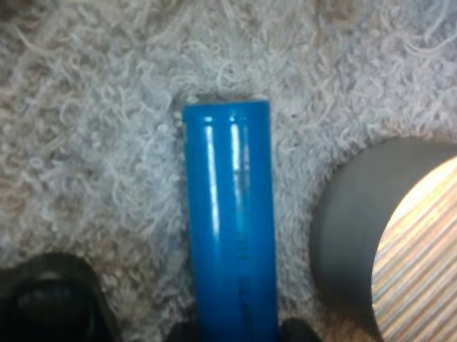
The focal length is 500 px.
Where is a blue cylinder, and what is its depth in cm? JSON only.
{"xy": [228, 142], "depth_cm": 7.9}
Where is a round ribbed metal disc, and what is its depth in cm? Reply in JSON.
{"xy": [422, 269], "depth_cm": 9.2}
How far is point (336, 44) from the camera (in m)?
0.103
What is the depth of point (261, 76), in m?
0.101
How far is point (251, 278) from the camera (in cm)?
8.2
